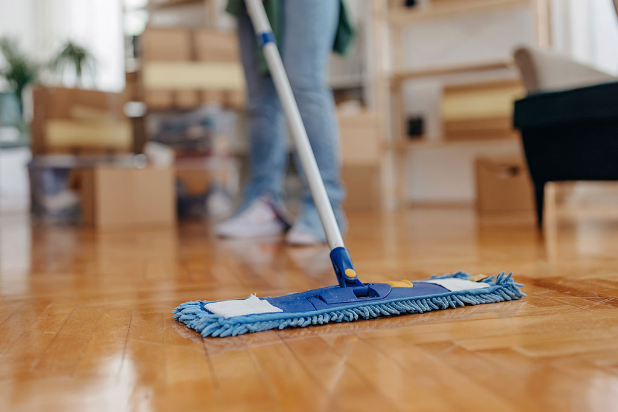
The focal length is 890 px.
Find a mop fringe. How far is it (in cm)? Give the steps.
Position in the image: (345, 313)
Edges: (175, 318), (521, 291)
Apparent size = √((521 − 175)² + (318 − 291)²) = 347 px
Actual size ≈ 42.8 cm
Distance = focal length × actual size / apparent size = 890 × 42.8 / 347 = 109.8 cm
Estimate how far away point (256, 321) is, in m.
1.057
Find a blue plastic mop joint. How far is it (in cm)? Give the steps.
Position in the image: (344, 268)
Edges: (335, 248), (353, 286)
Apparent size = √((353 − 335)² + (286 − 248)²) = 42 px
Actual size ≈ 5.6 cm
Distance = focal length × actual size / apparent size = 890 × 5.6 / 42 = 118.7 cm
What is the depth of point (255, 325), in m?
1.056
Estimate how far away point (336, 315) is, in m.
1.087
